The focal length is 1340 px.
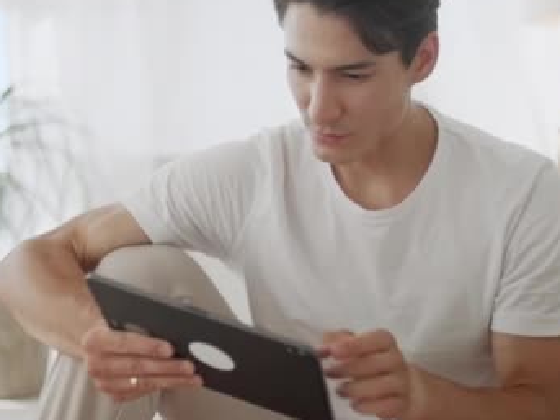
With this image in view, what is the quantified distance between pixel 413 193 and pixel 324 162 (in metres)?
0.13

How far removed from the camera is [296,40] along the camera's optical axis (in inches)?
58.2

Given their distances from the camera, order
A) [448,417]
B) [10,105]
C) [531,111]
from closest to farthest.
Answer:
[448,417] → [10,105] → [531,111]

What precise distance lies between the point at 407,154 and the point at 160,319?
481mm

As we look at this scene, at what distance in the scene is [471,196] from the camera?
1552mm

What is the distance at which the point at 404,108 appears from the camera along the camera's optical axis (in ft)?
5.14

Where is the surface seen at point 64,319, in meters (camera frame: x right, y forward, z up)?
(-0.25, 1.54, -0.13)

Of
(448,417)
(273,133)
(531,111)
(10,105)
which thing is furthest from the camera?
(531,111)

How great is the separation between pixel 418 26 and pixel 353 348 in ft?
1.45

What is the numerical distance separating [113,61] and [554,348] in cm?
294

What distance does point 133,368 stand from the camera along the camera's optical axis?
1.31m

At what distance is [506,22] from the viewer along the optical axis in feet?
16.2

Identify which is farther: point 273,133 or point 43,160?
point 43,160

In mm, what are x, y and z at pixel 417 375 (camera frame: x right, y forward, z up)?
(136, 1331, -164)

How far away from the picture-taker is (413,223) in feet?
5.16

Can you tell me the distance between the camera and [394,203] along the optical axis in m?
1.60

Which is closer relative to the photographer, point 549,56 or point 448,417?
point 448,417

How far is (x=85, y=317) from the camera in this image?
5.04 ft

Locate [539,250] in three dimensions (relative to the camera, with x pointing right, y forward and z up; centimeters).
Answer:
(29, 149, -5)

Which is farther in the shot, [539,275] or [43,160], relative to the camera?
[43,160]

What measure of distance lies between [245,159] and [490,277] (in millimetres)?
352

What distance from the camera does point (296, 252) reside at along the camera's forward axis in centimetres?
161

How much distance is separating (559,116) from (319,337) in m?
3.60
